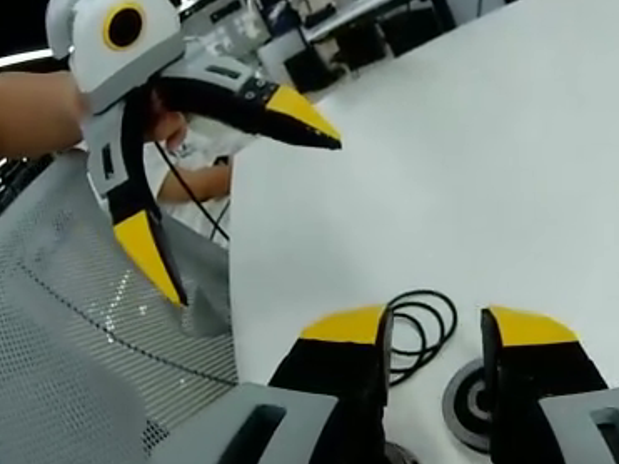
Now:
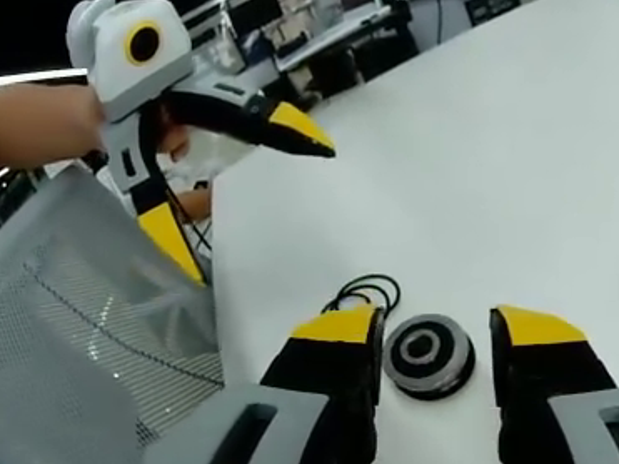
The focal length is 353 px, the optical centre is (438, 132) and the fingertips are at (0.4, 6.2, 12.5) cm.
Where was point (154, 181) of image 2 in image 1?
[132, 183]
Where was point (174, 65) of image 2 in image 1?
[160, 49]
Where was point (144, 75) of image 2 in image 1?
[126, 62]
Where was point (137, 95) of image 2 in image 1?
[121, 83]
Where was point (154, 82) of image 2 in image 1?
[139, 68]
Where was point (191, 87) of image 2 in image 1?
[181, 71]
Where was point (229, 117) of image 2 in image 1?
[223, 103]
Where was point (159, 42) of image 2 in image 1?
[142, 24]
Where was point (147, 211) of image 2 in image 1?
[123, 220]
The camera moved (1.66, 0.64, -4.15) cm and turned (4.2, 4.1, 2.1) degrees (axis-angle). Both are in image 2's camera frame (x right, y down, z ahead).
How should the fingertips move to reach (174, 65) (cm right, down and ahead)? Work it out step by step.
Same point in image 1: (160, 49)
Lens distortion: too large to triangulate
Depth by eye ~ 18.5 cm
Right of the camera ~ -17.7 cm
Down from the camera ~ -4.4 cm
From the fingertips = (right, down, depth) - fingertips = (-17.7, -4.4, 18.5) - (0.4, 6.2, 12.5) = (-18.1, -10.6, 6.0) cm
Between the fingers? no
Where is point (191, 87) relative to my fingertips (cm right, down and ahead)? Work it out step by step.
Same point in image 1: (181, 71)
Lens distortion: too large to triangulate
Depth by eye ~ 20.0 cm
Right of the camera ~ -17.2 cm
Down from the camera ~ -3.1 cm
From the fingertips = (right, down, depth) - fingertips = (-17.2, -3.1, 20.0) - (0.4, 6.2, 12.5) = (-17.6, -9.3, 7.5) cm
Between the fingers? no
